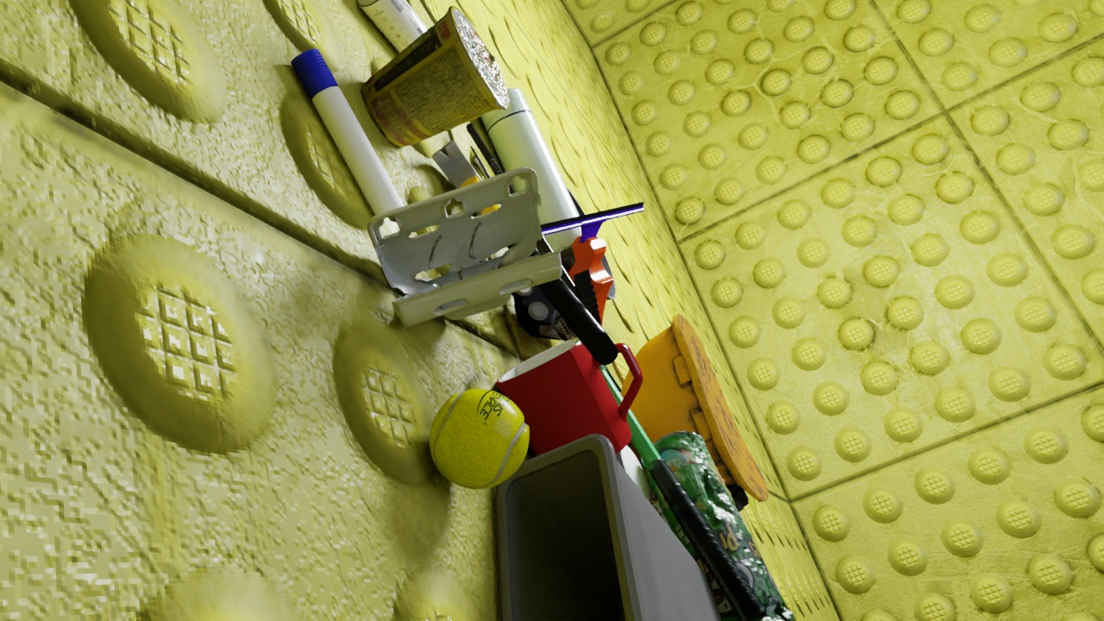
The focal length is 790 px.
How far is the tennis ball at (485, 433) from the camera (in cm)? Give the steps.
Opposite edges: (428, 440), (529, 440)
Real size across the line of sight ≈ 6.7 cm
Size in pixels = 529 − 428 = 101 px
Depth = focal length × real size / size in pixels = 790 × 6.7 / 101 = 52.4 cm
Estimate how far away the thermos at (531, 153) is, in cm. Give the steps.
Opposite edges: (501, 109), (567, 249)
Real size across the line of sight ≈ 20.4 cm
Size in pixels = √((567 − 501)² + (249 − 109)²) = 155 px
Depth = focal length × real size / size in pixels = 790 × 20.4 / 155 = 104.0 cm
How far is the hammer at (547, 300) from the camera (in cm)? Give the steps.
Opposite edges: (443, 146), (607, 364)
Real size across the line of sight ≈ 24.3 cm
Size in pixels = √((607 − 443)² + (364 − 146)²) = 273 px
Depth = focal length × real size / size in pixels = 790 × 24.3 / 273 = 70.3 cm
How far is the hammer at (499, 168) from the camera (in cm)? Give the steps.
Opposite edges: (479, 119), (606, 301)
Real size across the line of sight ≈ 22.1 cm
Size in pixels = √((606 − 479)² + (301 − 119)²) = 222 px
Depth = focal length × real size / size in pixels = 790 × 22.1 / 222 = 78.6 cm
